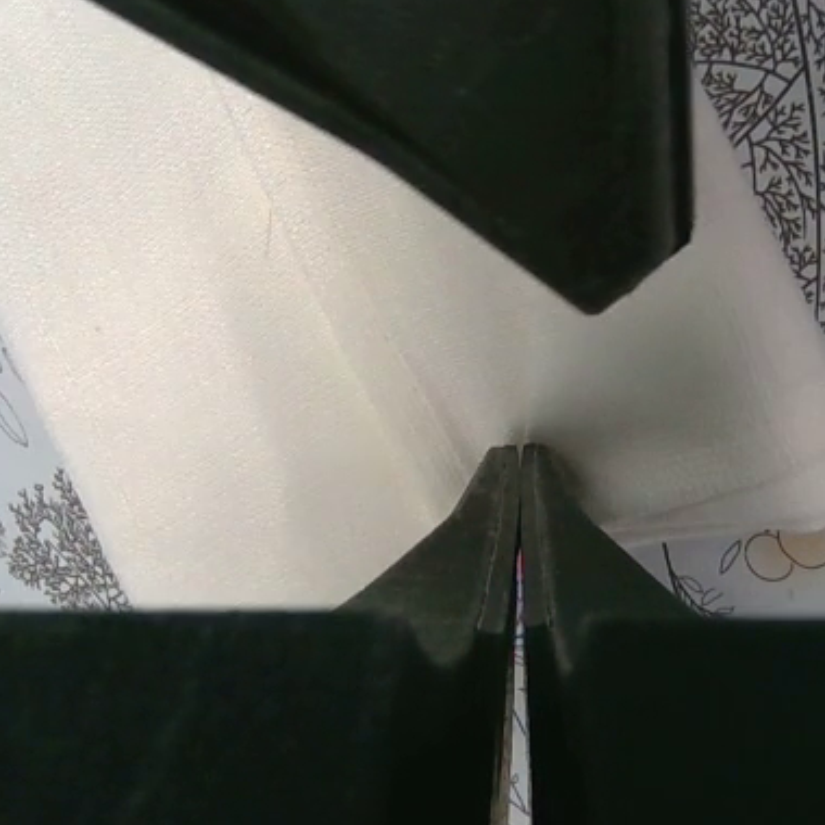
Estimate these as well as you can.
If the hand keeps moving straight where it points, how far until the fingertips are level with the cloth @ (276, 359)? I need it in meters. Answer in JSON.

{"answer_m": 0.024}

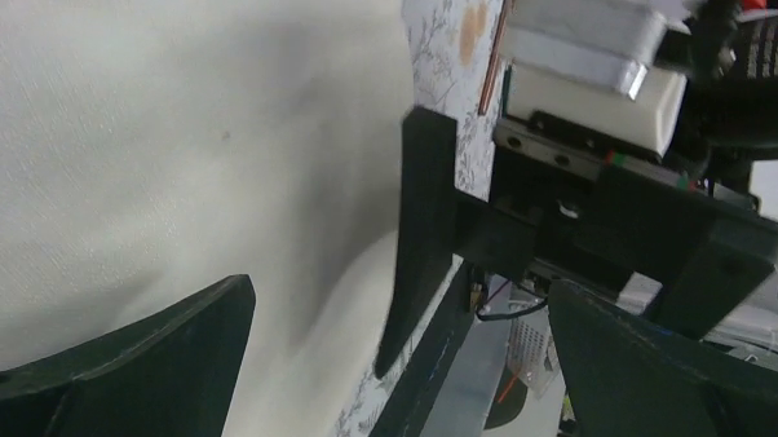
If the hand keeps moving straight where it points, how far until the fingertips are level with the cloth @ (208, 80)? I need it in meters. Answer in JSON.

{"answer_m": 0.058}

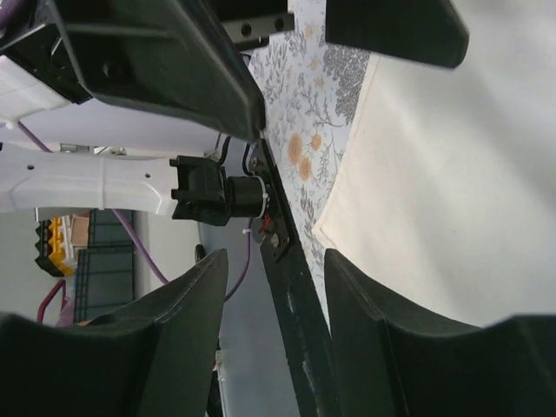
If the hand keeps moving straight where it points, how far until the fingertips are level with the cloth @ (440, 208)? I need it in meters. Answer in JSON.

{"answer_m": 0.073}

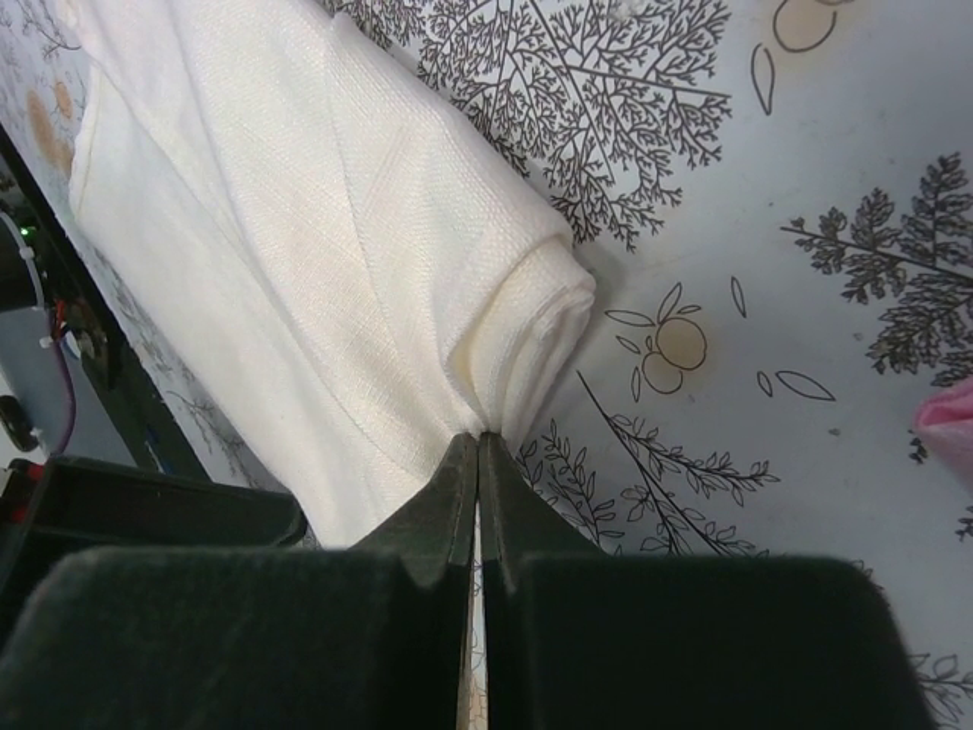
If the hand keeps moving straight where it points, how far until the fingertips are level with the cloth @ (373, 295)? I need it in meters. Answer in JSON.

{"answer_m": 0.027}

